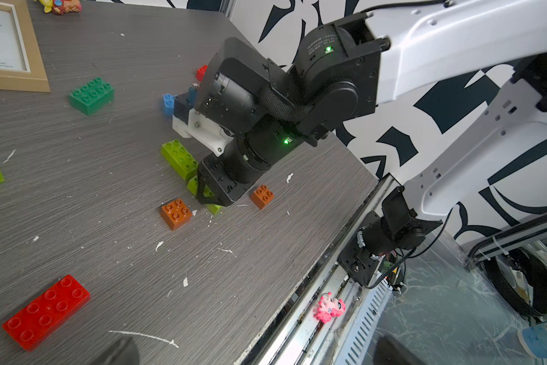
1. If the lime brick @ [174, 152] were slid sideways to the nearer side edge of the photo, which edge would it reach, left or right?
left
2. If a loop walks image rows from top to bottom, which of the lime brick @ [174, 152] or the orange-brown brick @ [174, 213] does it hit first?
the lime brick
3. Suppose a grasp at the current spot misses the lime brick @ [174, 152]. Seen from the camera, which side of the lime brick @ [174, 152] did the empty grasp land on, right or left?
right
